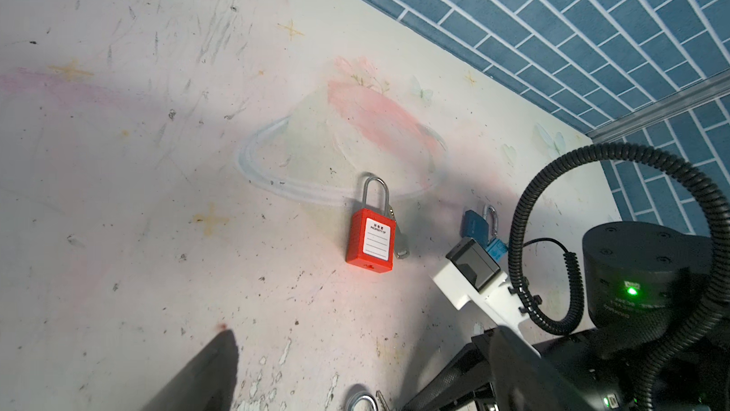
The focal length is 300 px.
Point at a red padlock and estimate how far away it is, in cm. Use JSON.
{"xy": [371, 227], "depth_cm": 27.7}
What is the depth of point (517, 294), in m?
0.201
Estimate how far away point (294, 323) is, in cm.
23.1
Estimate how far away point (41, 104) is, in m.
0.198
